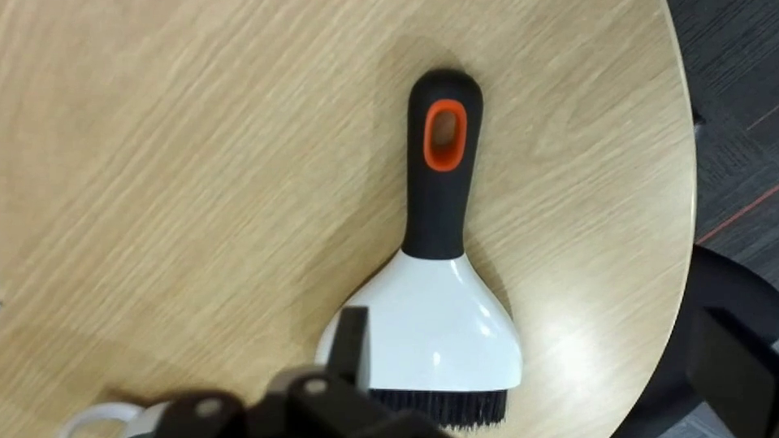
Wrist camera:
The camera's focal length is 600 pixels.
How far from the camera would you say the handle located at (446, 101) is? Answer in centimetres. About 28.5 cm
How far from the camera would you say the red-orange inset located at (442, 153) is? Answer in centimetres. About 30.0 cm
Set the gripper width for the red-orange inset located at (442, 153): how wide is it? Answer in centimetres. About 2.1 cm
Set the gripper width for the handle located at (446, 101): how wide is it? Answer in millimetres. About 33 mm
